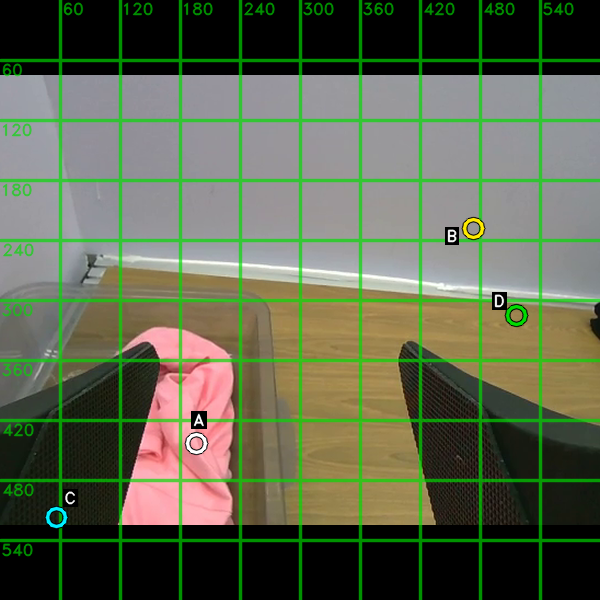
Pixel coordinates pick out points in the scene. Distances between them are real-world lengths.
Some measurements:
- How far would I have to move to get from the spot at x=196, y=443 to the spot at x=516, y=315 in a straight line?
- Straight line: 58.2 centimetres.
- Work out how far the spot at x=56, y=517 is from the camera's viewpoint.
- Approximately 8.6 centimetres.
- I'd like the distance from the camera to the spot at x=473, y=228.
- About 71.2 centimetres.
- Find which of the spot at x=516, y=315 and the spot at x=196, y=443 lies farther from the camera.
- That would be the spot at x=516, y=315.
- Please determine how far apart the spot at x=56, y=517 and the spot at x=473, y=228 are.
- Best guess: 72.9 centimetres.
